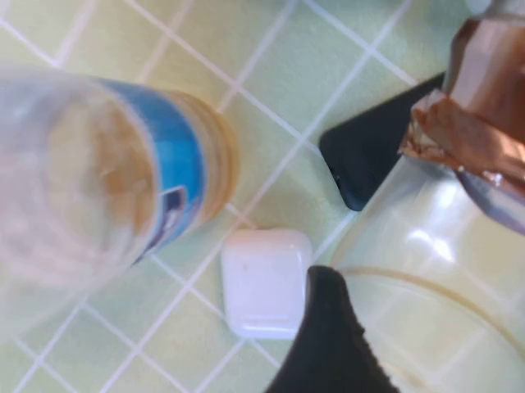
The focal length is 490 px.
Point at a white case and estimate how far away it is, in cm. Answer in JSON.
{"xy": [266, 282], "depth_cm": 22.6}
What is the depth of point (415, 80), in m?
0.213
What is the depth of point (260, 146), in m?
0.235
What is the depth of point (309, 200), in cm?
23.4
